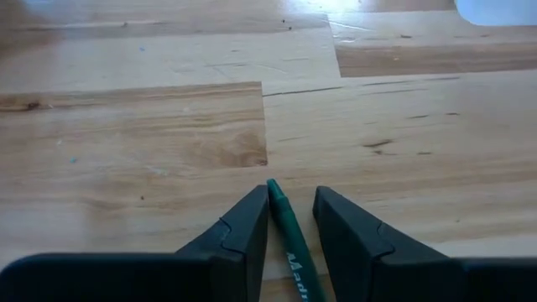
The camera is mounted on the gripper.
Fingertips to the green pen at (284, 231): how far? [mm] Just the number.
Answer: 22
